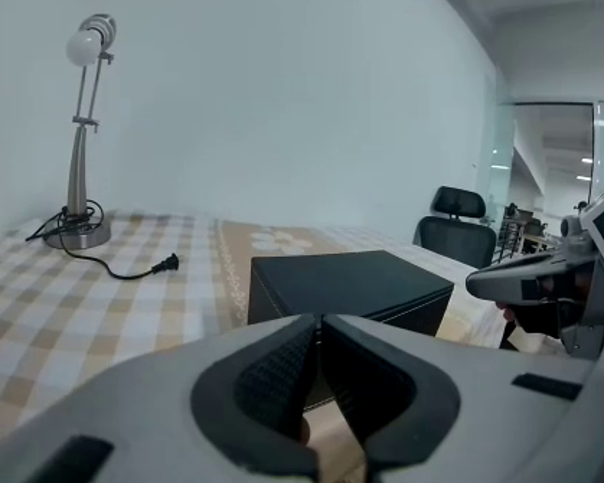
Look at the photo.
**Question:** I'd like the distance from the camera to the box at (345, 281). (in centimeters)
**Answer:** 20.4

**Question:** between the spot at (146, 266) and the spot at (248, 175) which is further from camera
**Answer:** spot at (248, 175)

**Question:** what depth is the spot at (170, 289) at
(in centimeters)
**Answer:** 30.5

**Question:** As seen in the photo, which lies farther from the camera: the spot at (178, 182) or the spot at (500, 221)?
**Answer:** spot at (500, 221)

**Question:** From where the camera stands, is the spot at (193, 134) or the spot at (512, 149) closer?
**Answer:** spot at (193, 134)

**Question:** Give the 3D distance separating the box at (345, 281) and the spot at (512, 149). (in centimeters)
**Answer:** 280.7

